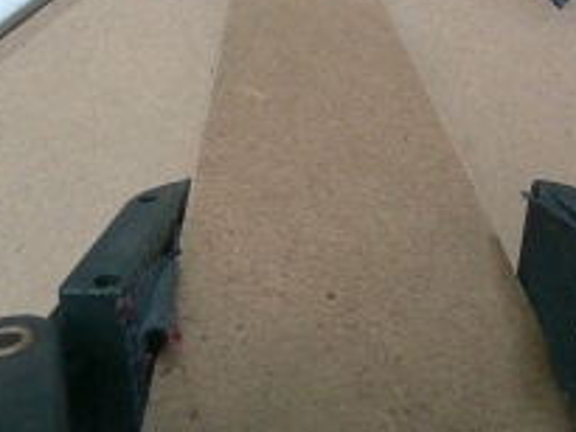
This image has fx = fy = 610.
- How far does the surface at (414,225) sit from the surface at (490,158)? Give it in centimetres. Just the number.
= 8.0
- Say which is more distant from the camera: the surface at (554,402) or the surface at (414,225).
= surface at (414,225)
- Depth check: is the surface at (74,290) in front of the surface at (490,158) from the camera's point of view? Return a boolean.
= True
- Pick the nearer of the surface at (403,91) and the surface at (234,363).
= surface at (234,363)
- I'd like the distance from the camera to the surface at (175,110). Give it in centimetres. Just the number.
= 15.7
